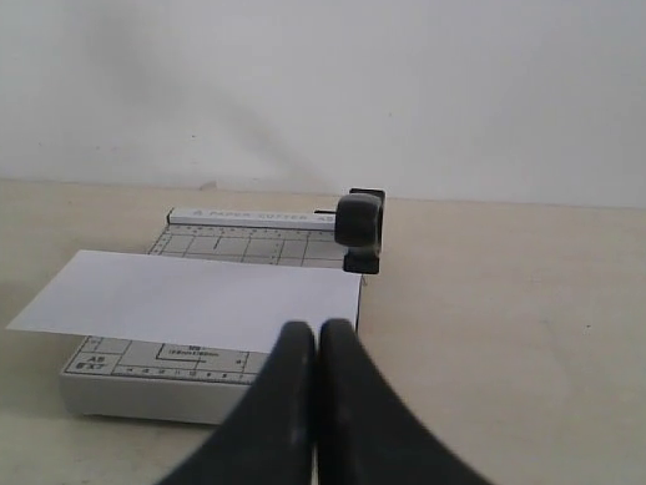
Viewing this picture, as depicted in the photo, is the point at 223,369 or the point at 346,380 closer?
the point at 346,380

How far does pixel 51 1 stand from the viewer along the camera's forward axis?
0.629 metres

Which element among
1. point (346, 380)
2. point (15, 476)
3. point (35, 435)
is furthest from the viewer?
point (35, 435)

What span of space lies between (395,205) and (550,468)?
0.359 meters

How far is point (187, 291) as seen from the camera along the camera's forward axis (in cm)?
47.0

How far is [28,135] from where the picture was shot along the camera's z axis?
0.714 meters

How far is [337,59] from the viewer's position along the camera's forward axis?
623 millimetres

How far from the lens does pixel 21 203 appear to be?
697 mm

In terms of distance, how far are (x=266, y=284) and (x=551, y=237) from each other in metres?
0.307

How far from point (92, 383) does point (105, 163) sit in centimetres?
38.9

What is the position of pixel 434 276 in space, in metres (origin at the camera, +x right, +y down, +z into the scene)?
(0.101, 0.030, 0.558)

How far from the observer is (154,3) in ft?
2.023

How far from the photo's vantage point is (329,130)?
2.180ft

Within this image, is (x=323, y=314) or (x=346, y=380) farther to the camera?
(x=323, y=314)

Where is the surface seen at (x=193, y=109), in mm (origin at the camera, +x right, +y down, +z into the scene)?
(-143, -148, 671)

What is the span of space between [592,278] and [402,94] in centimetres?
25.6

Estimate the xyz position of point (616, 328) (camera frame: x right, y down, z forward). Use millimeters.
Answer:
(229, 67, 492)

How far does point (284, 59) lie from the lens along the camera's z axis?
0.630m

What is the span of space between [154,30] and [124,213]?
0.199m

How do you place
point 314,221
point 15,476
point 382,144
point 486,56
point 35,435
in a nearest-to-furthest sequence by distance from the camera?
point 15,476 < point 35,435 < point 314,221 < point 486,56 < point 382,144

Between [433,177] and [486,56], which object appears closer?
[486,56]

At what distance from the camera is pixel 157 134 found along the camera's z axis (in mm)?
693

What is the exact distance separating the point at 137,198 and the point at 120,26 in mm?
191
